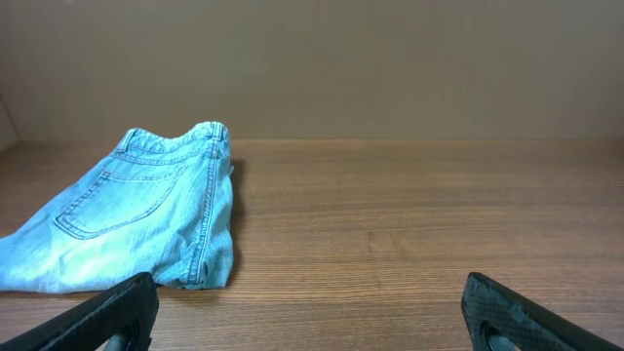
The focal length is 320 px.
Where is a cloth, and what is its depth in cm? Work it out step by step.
Position in the image: (137, 219)
Edges: (40, 210), (231, 204)
Size in pixels = √((231 - 40)² + (210 - 204)²) = 191 px
Actual size ≈ 22.0 cm
Distance = focal length × actual size / size in pixels = 320 × 22.0 / 191 = 36.9 cm
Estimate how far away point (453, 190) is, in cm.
47.1
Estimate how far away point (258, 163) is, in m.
0.538
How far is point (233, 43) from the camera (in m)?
0.530
